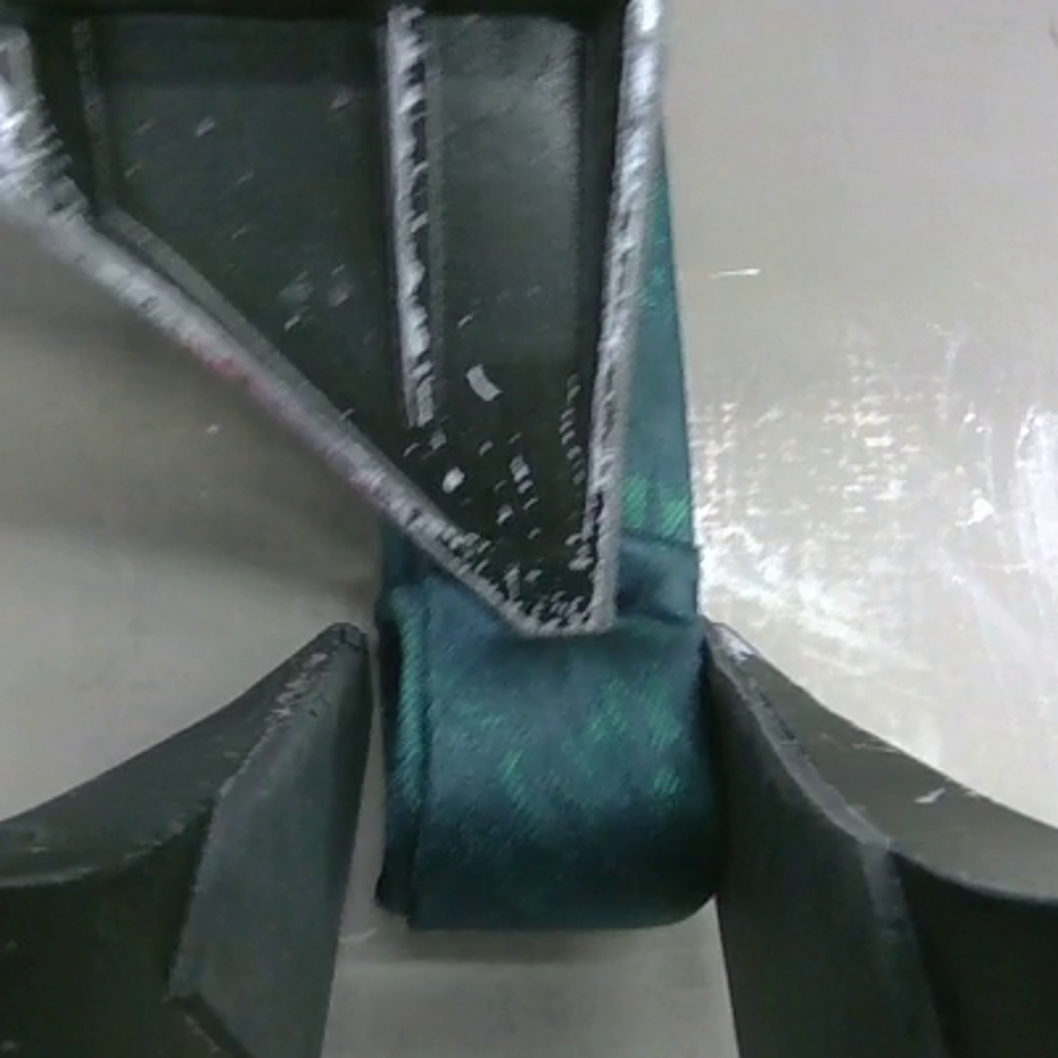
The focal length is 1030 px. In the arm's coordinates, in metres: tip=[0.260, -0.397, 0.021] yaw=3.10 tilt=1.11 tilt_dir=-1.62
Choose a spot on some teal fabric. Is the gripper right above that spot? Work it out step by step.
Teal fabric: pixel (550, 769)
Spot straight below the gripper: (526, 651)
Error right in the image ≈ 0.003 m
Error up in the image ≈ -0.017 m
Image right, in the arm's axes = (cos(yaw), sin(yaw)) = (cos(3.10), sin(3.10)) = (-0.999, 0.042)
Image up, in the arm's axes = (-sin(yaw), cos(yaw)) = (-0.042, -0.999)
Move = error right * image right + error up * image up = 0.003 * (-0.999, 0.042) + (-0.017) * (-0.042, -0.999) = (-0.002, 0.017) m
New position = tip + move = (0.260, -0.397) + (-0.002, 0.017) = (0.258, -0.380) m
Length of the move = sqrt((-0.002)^2 + 0.017^2) = 0.017 m
Lined up (within 0.02 m)? 0.017 < 0.02, so yes
